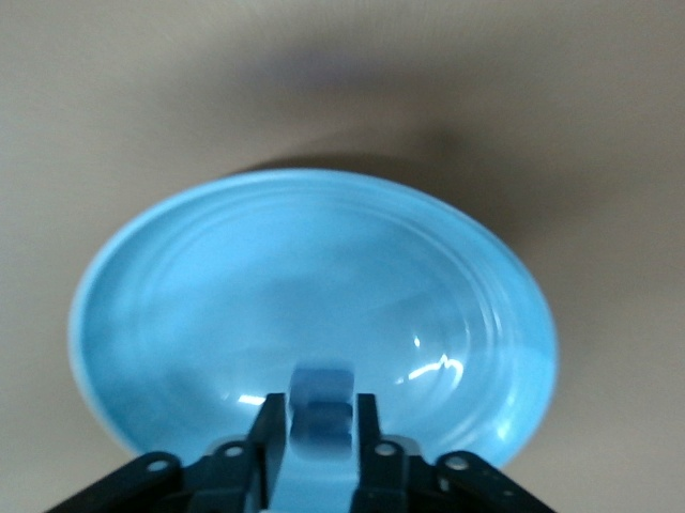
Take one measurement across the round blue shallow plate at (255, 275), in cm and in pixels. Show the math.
Actual size ≈ 17.6 cm
Opposite edges: (71, 315), (550, 318)
Size in the image = √((550 - 71)² + (318 - 315)²) = 479 px
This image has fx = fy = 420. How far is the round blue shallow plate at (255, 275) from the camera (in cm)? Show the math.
Depth = focal length × actual size / size in the image = 420 × 17.6 / 479 = 15.4 cm
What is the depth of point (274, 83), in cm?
13.9
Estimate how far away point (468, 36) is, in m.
0.131
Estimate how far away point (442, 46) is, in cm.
13.2
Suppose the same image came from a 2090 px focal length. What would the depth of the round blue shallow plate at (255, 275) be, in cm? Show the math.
Depth = focal length × actual size / size in the image = 2090 × 17.6 / 479 = 76.8 cm
